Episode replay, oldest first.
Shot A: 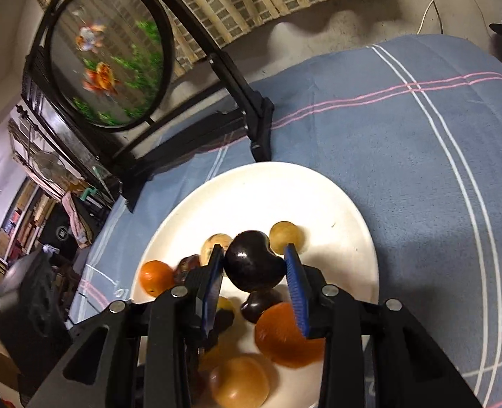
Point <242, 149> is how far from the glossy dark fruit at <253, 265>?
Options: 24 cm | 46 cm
24 cm
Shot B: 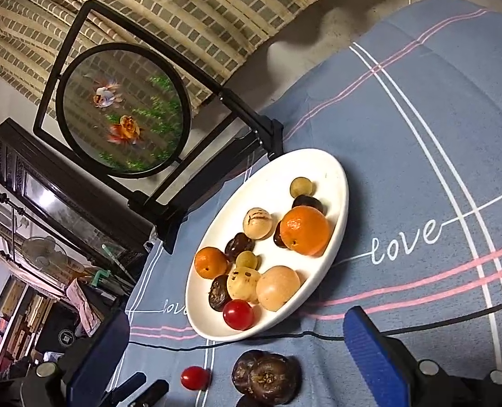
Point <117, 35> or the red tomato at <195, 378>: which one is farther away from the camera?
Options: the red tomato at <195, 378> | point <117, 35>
point <117, 35>
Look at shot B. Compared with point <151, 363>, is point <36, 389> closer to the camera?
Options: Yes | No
Yes
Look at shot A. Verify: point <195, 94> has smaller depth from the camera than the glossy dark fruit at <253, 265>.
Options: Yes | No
No
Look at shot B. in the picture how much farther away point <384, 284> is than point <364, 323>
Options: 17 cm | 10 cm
10 cm
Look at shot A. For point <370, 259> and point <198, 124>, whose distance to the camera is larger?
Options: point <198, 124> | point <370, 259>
point <198, 124>
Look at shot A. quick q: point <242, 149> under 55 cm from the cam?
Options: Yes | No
Yes
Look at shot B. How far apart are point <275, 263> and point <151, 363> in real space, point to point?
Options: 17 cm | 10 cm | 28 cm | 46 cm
28 cm
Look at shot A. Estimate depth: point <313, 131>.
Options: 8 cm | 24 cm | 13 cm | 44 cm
24 cm
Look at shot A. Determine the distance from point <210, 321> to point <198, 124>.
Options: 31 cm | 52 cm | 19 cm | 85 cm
31 cm
